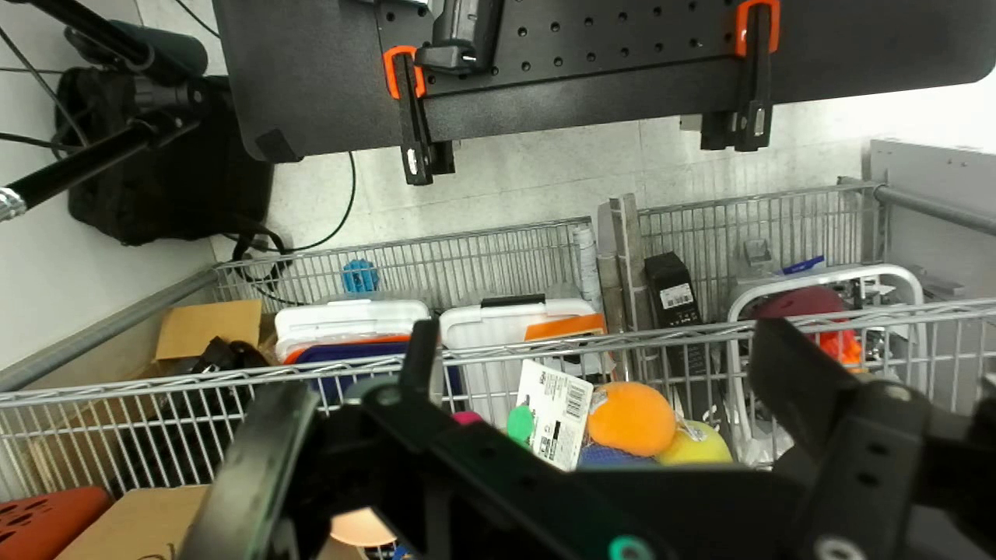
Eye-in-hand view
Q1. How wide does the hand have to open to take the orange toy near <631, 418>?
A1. 7.7 cm.

